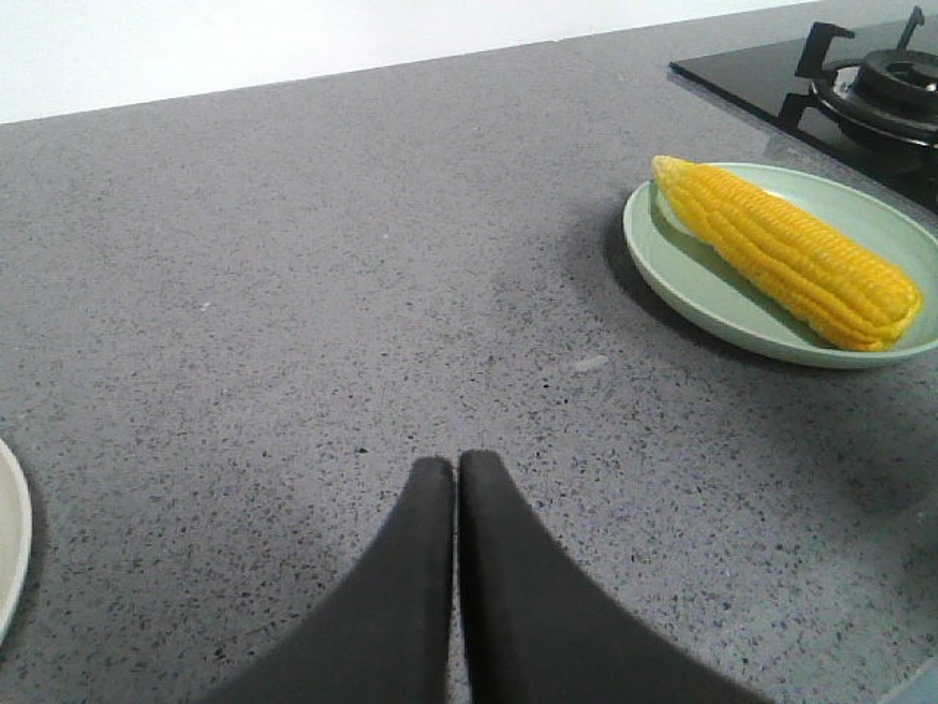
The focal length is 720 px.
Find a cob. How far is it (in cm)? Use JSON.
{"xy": [839, 286], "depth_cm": 38.1}
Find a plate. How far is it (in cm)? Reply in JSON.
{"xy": [685, 270], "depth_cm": 43.3}
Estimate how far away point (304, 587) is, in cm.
27.4
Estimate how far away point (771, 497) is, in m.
0.322
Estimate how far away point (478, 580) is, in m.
0.087
